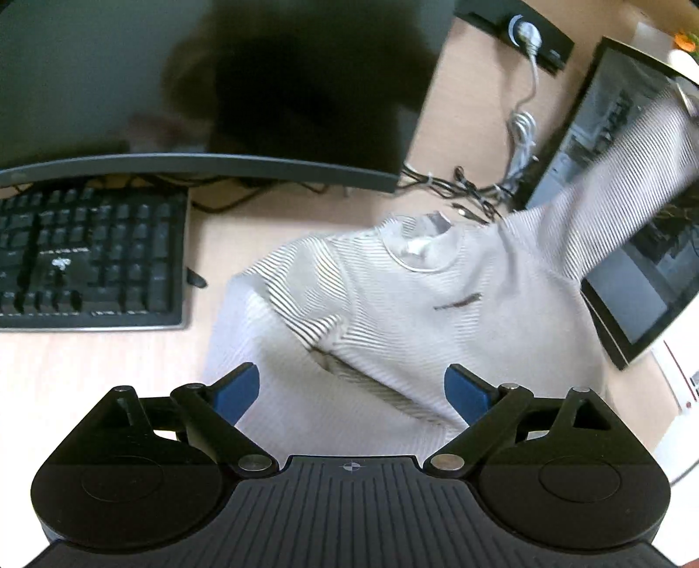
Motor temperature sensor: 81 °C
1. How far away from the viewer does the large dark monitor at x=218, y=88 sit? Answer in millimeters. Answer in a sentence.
The depth is 185mm.
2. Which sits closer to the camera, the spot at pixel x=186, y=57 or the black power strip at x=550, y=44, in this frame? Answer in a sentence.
The closer one is the spot at pixel x=186, y=57.
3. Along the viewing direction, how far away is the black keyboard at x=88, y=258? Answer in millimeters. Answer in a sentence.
Its depth is about 191mm.
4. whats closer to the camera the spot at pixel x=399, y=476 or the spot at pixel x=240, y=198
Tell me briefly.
The spot at pixel x=399, y=476.
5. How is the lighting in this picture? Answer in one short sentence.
The scene is brightly lit, with the left side of the desk looking washed out.
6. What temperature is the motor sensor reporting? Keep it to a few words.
81 °C
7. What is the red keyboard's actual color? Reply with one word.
Black
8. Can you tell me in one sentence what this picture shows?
A black gripper with blue pads is over a light desk holding a grey striped garment, with a keyboard, dark screens and tangled cables around it.
